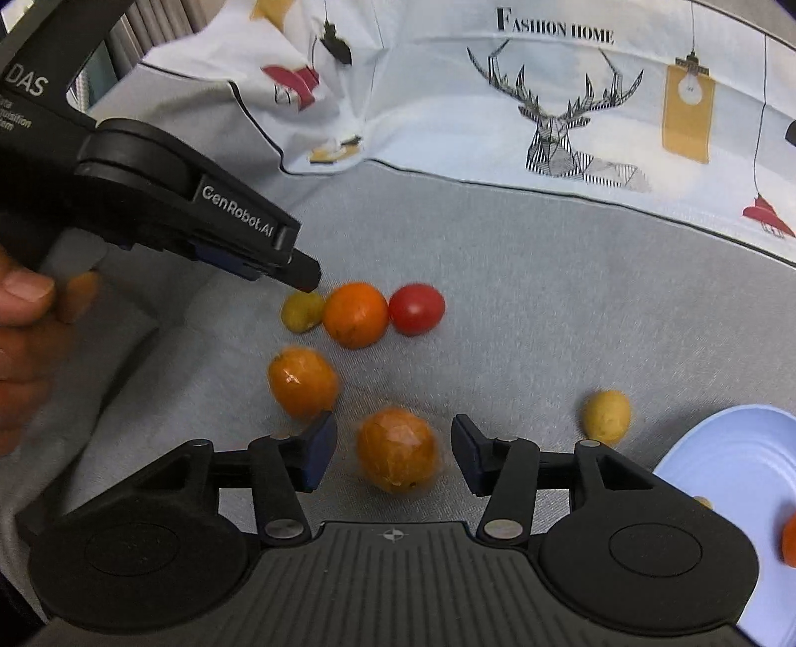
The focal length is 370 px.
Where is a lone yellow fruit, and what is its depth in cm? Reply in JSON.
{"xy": [606, 415], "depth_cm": 16.3}
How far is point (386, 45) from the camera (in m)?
0.332
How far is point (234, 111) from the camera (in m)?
0.264
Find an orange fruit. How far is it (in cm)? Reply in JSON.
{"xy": [398, 448], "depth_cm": 13.1}
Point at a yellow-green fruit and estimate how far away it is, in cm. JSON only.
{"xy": [302, 310], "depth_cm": 22.2}
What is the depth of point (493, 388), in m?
0.198
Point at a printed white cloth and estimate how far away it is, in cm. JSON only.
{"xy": [547, 100], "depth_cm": 32.3}
